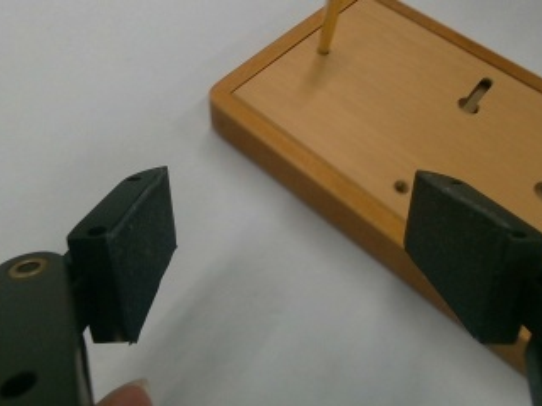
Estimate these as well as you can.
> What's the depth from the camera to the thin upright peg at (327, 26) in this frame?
around 0.160 metres
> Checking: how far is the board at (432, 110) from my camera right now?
around 0.156 metres
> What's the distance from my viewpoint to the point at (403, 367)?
around 0.127 metres
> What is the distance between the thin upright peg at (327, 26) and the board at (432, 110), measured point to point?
around 0.058 metres
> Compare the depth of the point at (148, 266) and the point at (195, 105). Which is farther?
the point at (195, 105)
